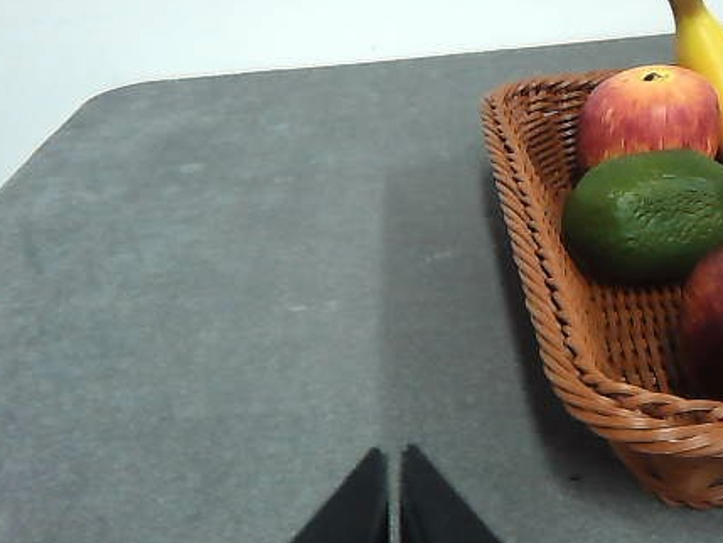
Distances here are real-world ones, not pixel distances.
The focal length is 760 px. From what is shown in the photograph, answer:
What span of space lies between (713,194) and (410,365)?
0.477 feet

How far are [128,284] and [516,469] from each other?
23.5cm

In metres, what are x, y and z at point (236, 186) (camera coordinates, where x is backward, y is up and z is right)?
(-0.504, 0.055, -0.081)

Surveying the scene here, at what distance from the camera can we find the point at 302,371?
13.08 inches

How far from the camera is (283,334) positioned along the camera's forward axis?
35.7cm

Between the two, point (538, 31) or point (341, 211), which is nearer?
point (341, 211)

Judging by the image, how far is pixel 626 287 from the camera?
336 mm

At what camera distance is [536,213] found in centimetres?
30.2

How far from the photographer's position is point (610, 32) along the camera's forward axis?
70.7 centimetres

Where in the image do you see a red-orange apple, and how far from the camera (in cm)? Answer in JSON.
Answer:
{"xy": [651, 110], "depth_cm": 35.7}

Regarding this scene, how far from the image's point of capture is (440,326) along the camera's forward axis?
1.146 ft

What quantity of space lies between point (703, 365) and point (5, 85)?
0.673 m

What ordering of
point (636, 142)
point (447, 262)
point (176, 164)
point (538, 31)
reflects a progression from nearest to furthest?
point (636, 142) < point (447, 262) < point (176, 164) < point (538, 31)

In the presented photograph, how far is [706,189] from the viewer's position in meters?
0.314

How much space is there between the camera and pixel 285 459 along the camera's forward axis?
288 millimetres

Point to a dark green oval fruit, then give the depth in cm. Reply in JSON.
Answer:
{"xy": [661, 215], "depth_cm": 31.0}

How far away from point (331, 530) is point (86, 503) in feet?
0.709

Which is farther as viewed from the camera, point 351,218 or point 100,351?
point 351,218

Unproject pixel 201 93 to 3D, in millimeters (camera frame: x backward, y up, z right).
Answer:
(-691, 158, -142)

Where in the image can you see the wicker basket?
(602, 370)
